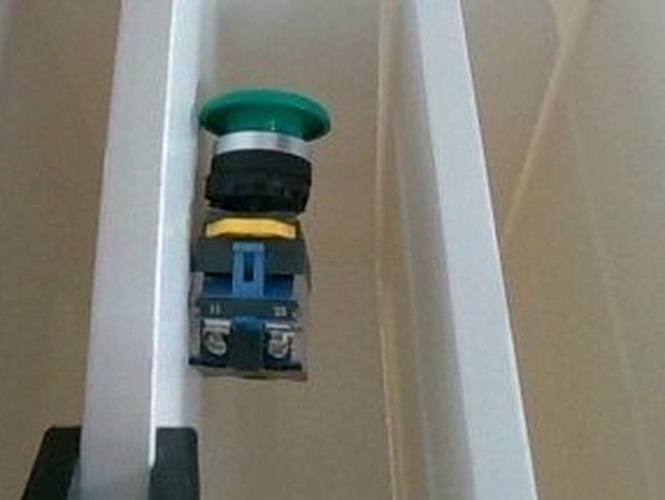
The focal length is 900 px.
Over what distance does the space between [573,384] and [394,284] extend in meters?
0.112

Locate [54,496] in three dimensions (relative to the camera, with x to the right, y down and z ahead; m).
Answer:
(-0.042, 0.037, 0.135)

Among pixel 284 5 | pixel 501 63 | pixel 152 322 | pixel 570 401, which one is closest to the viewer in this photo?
pixel 152 322

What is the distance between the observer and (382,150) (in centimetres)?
29.4

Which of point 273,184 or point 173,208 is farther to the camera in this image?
point 273,184

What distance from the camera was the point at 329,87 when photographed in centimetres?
30.0

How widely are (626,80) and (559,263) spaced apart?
9.8 centimetres

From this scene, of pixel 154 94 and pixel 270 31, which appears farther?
pixel 270 31

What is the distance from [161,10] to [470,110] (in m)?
0.093

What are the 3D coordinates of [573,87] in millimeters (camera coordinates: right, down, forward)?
(85, -59, 338)

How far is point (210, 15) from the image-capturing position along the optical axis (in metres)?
0.269

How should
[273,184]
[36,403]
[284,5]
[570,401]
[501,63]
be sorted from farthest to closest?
[570,401]
[501,63]
[284,5]
[36,403]
[273,184]

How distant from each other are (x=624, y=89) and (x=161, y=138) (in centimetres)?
17.2

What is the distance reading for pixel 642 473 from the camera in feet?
0.970

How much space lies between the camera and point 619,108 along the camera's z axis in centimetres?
29.5

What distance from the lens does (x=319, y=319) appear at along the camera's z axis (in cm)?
30.4

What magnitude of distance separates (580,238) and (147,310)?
0.728 ft

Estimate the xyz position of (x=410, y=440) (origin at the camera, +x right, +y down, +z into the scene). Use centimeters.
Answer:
(1.9, 5.0, 25.4)

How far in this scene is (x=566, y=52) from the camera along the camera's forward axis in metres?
0.338

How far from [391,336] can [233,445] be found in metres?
0.058

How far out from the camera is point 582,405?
346 mm

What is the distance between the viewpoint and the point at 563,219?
1.179 ft

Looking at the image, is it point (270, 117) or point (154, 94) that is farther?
point (270, 117)
